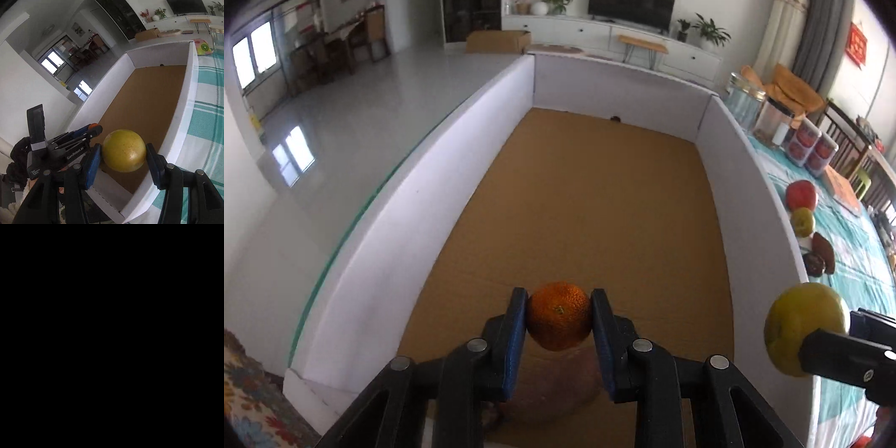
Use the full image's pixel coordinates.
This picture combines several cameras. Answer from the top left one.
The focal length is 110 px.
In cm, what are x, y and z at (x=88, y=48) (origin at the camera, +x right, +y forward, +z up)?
(-93.7, 337.1, 235.5)

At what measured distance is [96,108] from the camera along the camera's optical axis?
0.362 metres

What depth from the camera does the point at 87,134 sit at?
19.6 cm

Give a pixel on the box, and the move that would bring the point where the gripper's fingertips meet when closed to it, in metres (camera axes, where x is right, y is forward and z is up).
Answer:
[188, 96], offset (0.105, 0.008, 0.071)

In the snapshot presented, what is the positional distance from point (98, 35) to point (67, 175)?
442.7cm

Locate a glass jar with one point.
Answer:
[219, 38]

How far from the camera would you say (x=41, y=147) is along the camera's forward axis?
12.4 cm

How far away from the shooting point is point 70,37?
4017mm

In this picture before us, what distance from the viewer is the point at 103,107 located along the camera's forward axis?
37.8cm

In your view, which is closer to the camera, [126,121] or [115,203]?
[115,203]

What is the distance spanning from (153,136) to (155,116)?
0.056 meters

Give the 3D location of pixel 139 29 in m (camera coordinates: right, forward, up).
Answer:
(0.700, 2.263, 2.347)

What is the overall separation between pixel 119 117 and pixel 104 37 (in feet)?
13.968

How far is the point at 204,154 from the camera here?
0.450ft

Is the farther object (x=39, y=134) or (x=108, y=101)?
(x=108, y=101)

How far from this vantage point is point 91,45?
345.3 centimetres

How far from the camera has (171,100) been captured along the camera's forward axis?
0.827 ft

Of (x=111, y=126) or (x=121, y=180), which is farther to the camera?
(x=111, y=126)

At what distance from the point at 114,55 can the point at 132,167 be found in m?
3.128
